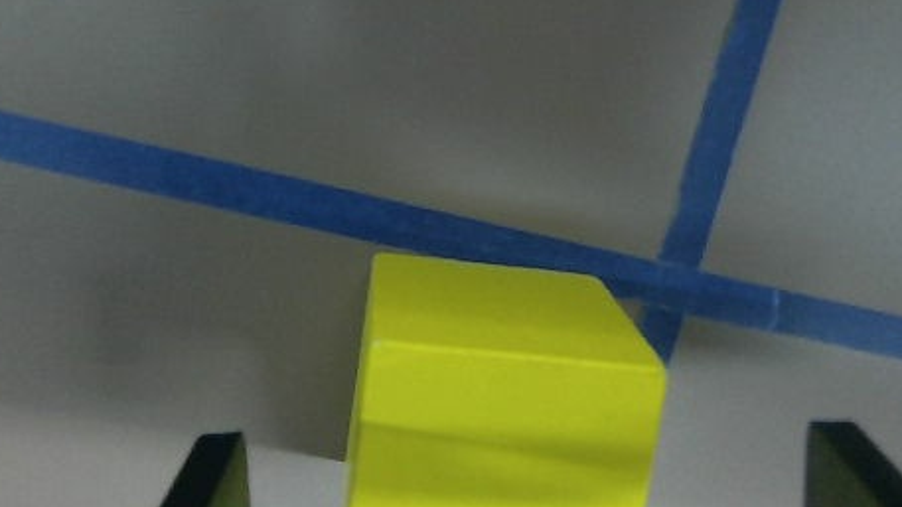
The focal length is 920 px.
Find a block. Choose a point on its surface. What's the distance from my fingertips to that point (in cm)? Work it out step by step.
Where the fingertips would meet: pixel (520, 448), depth ≈ 16.0 cm
Block: pixel (504, 436), depth ≈ 14.7 cm
Ahead = object depth - fingertip depth = 14.7 - 16.0 = -1.3 cm
Right of the fingertips ≈ -0.4 cm
Down from the fingertips ≈ -0.7 cm
Distance = √(ahead² + right² + down²) = √((-1.3)² + (-0.4)² + (-0.7)²) = 1.5 cm
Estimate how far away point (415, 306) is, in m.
0.162
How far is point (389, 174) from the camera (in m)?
0.193
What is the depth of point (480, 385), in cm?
14.6
